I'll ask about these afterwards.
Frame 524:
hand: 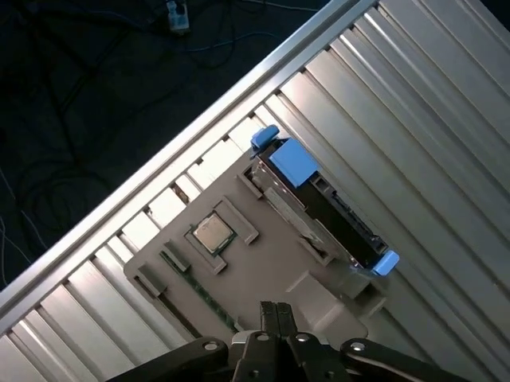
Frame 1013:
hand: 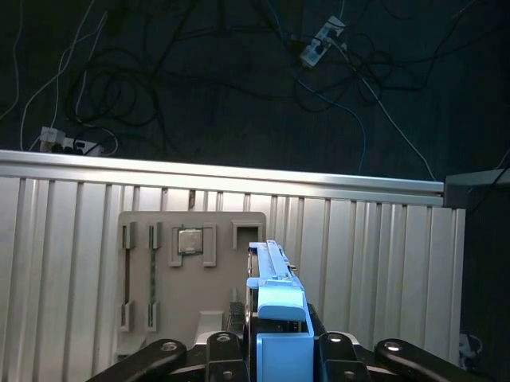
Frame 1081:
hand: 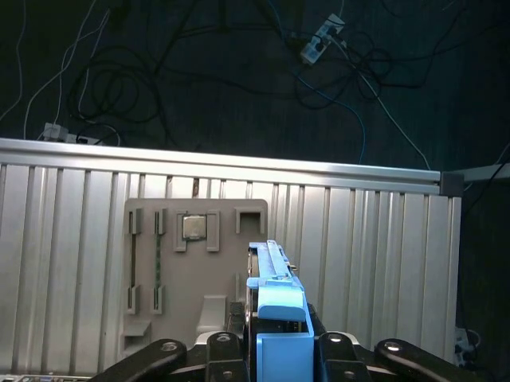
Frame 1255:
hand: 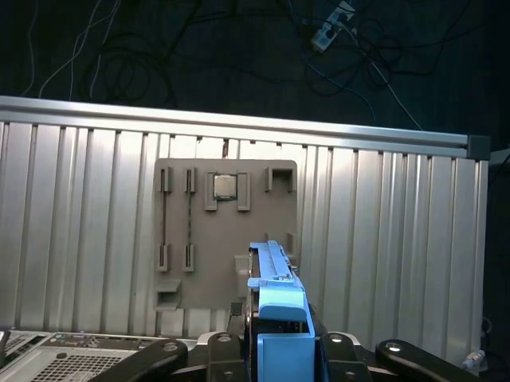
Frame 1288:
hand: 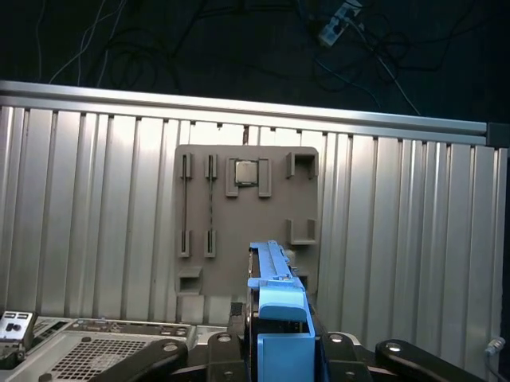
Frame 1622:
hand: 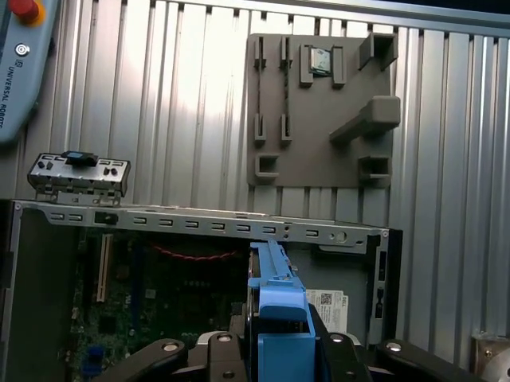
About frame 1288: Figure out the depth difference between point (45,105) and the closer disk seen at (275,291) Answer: 12.9 in
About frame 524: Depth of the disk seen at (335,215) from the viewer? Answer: 7.9 in
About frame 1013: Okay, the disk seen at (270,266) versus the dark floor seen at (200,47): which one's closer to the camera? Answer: the disk
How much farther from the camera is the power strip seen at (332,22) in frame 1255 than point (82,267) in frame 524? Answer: 38.3 in
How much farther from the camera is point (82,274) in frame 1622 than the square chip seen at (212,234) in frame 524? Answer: 2.9 in
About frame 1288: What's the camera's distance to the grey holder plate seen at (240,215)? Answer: 17.9 in
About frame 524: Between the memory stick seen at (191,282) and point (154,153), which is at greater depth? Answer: point (154,153)
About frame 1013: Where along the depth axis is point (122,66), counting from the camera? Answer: 50.5 in
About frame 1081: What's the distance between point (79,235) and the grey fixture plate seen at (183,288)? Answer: 6.8 in
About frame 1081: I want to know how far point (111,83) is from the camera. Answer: 50.9 in
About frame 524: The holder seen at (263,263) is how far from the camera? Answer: 13.5 in
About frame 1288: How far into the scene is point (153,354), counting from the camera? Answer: 3.8 in
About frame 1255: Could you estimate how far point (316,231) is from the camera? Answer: 18.6 in
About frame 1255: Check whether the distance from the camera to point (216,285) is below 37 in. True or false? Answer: true
